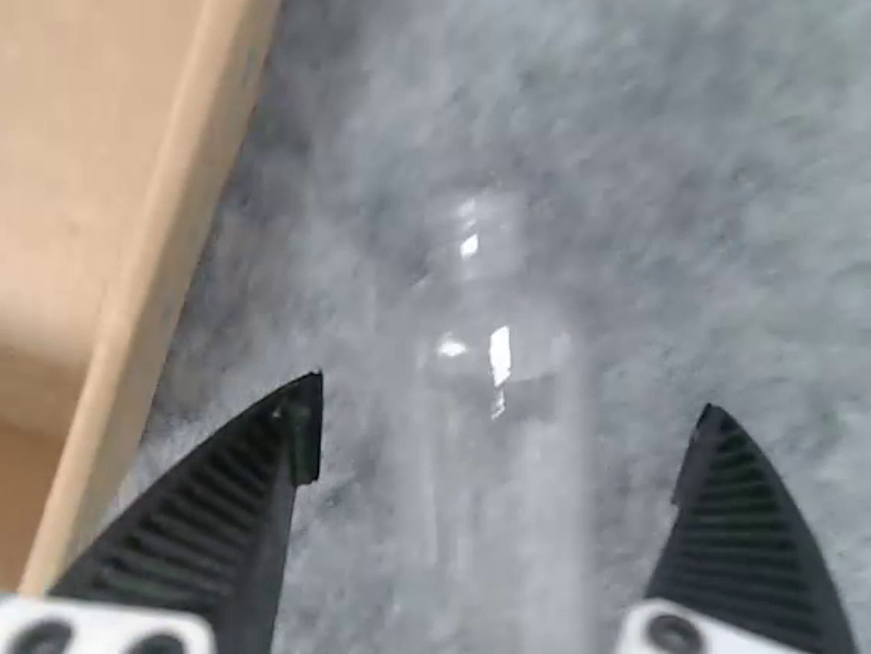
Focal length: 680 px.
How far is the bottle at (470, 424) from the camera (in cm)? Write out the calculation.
Real size ≈ 4.9 cm
Edge pixels: (390, 428), (587, 420)
Apparent size = √((587 - 390)² + (428 - 420)²) = 197 px
Distance = focal length × real size / apparent size = 680 × 4.9 / 197 = 16.9 cm
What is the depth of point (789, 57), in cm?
15.7
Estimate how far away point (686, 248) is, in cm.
16.4
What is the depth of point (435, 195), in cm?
15.8
